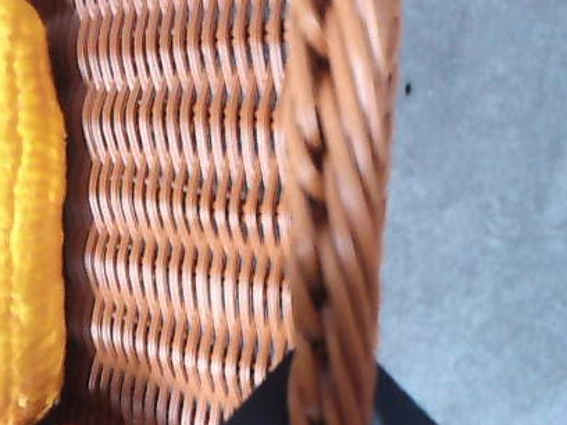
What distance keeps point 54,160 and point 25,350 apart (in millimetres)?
62

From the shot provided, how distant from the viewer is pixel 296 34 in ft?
0.289

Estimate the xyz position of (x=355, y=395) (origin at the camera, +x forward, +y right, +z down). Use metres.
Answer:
(0.092, 0.011, 0.027)

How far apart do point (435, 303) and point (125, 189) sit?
0.123 metres

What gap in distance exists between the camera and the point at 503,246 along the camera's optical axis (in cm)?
22.9

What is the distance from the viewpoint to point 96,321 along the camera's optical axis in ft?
0.705

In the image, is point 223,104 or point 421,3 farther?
point 421,3

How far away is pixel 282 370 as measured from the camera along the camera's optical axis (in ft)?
0.374

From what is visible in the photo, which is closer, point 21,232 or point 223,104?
point 223,104

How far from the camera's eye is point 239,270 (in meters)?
0.179

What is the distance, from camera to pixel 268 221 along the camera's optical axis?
6.79 inches

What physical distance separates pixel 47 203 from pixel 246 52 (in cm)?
8.5

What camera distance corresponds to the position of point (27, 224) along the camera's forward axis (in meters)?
0.205

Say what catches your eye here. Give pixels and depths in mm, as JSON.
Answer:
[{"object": "basket", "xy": [181, 188], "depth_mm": 190}]

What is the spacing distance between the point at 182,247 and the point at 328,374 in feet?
0.350

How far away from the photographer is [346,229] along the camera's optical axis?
0.089 meters

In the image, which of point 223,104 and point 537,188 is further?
point 537,188

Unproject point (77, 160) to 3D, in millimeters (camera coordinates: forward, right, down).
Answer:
(218, -69, -17)
